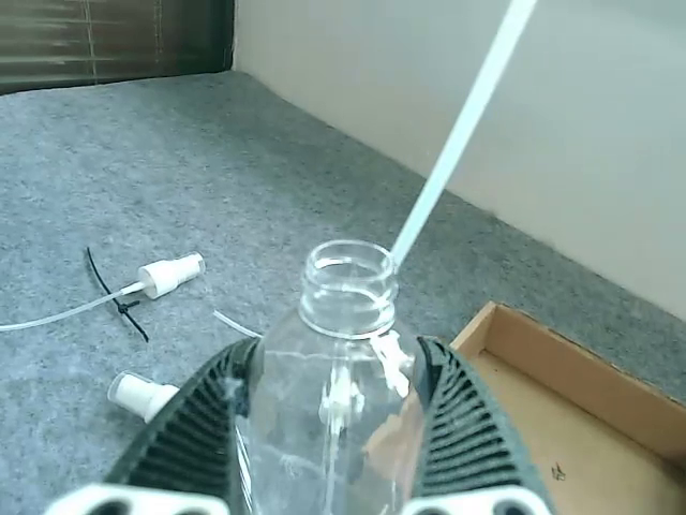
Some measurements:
Someone ordered these by distance from the lens, farthest first: the bottle at <337, 370>, then the white cap at <161, 276>. Is that correct or wrong?
Answer: Wrong.
If the photo were flipped upside down, which of the white cap at <161, 276> or the bottle at <337, 370> would end up nearer the bottom edge?
Answer: The white cap.
Reading across the image the way English is read, which one comes earlier, the bottle at <337, 370> or the white cap at <161, 276>?
Answer: The white cap.
Measuring how far the bottle at <337, 370> is from the white cap at <161, 276>, with the tape's end hooked on the bottle at <337, 370>, which way does the tape run across the photo: left or right?
Answer: Left.
If this photo were rotated 180 degrees, which would then sit nearer the bottom edge, the bottle at <337, 370> or the white cap at <161, 276>?
Answer: The white cap.
